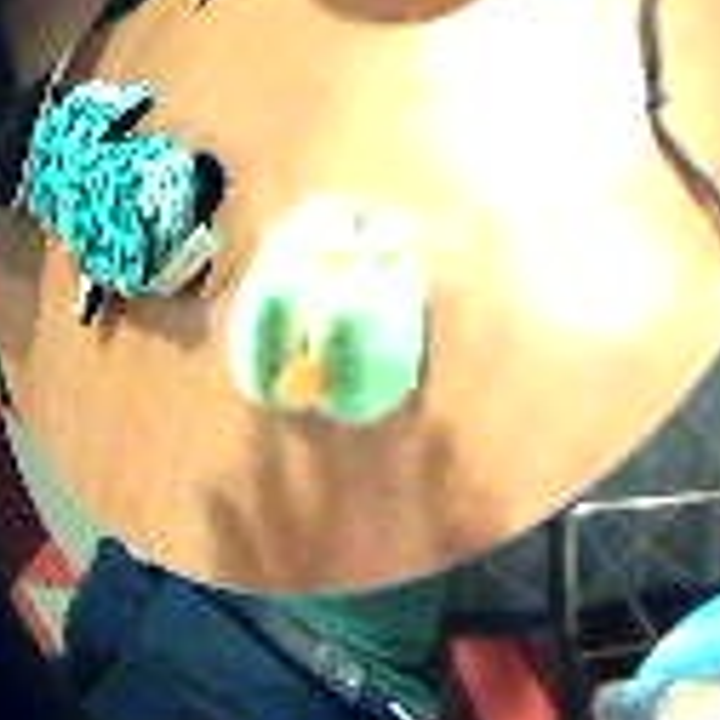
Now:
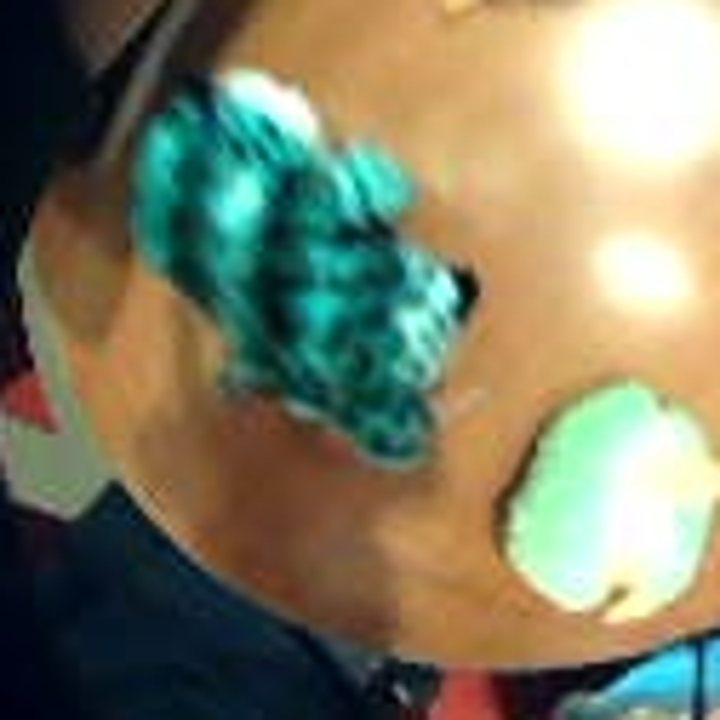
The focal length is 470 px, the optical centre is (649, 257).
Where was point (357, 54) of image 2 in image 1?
[152, 46]
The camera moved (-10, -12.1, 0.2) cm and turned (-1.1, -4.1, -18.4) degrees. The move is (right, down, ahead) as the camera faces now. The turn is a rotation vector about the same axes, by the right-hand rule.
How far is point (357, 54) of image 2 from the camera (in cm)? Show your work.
Same point in image 1: (152, 46)
Lens distortion: too large to triangulate
Depth by eye: about 15.3 cm
